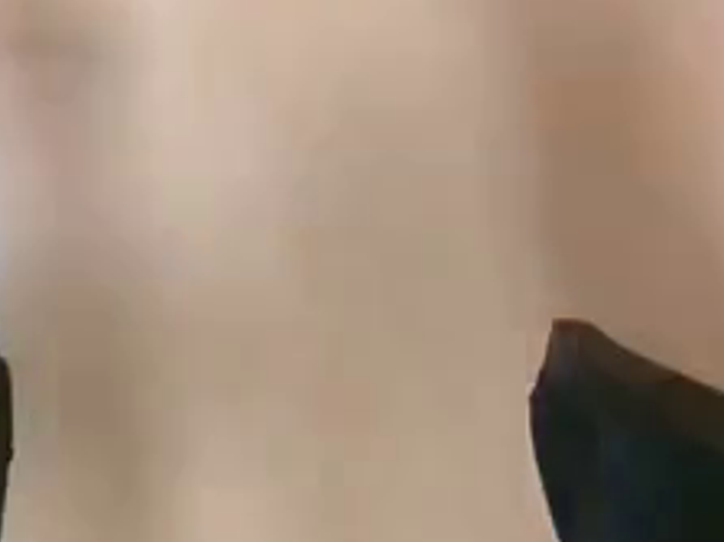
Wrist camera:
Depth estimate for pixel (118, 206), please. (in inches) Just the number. 9.2
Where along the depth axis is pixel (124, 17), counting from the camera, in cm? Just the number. 23.2
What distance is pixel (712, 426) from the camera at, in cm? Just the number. 8.6
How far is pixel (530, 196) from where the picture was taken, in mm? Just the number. 258
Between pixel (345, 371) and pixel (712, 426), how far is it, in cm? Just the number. 16.5
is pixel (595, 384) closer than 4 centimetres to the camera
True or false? false
